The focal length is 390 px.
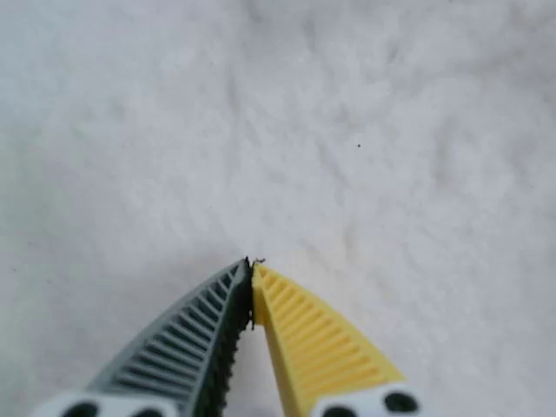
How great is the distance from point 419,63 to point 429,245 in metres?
0.07

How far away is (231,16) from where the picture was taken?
160 millimetres

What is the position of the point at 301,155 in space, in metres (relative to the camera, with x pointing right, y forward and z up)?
(0.009, 0.146, 0.019)

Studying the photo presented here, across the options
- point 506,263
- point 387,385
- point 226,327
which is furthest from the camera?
point 506,263

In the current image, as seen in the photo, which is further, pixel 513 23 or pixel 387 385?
pixel 513 23

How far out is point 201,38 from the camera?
6.30 inches

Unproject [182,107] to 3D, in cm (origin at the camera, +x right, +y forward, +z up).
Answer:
(-3.8, 15.6, 4.0)

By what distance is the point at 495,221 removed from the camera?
0.436 feet

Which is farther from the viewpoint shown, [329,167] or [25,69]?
[25,69]

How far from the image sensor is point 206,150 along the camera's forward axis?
152 millimetres

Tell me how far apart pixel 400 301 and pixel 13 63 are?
18.6 centimetres

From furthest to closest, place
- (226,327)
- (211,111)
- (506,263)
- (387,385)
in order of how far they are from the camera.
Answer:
(211,111), (506,263), (226,327), (387,385)

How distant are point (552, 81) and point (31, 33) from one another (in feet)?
0.69

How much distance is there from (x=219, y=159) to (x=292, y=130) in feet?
0.10

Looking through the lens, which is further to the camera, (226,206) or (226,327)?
(226,206)

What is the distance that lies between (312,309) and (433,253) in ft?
0.17

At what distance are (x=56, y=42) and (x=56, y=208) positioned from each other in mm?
73

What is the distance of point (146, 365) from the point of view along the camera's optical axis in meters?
0.09

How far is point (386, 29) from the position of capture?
0.15 metres

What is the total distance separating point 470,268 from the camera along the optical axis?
0.432 feet

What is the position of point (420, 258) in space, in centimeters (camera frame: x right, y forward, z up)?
(4.9, 13.4, -1.7)

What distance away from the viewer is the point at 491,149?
0.449 feet

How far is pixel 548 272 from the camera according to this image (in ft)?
0.42
